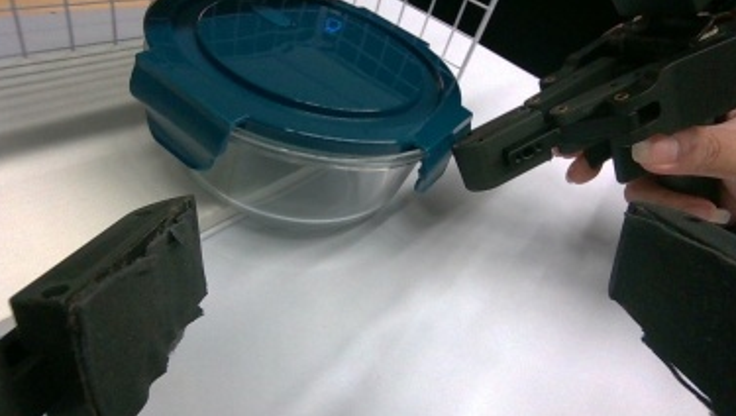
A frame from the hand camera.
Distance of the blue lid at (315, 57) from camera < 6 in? no
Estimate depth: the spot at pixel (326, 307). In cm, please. 19.8 cm
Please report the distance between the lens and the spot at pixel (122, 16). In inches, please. 12.1 in
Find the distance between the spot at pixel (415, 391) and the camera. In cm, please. 18.2 cm
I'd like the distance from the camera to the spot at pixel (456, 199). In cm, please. 28.8 cm
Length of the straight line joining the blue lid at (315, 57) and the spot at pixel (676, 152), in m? 0.165 m
